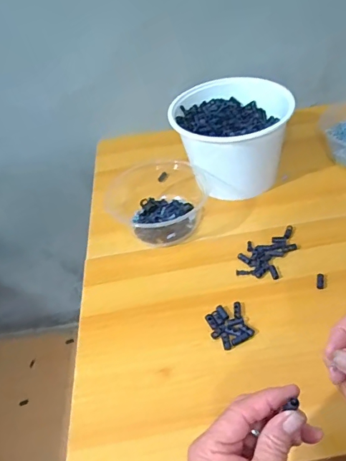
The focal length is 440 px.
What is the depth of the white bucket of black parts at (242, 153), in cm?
62.4
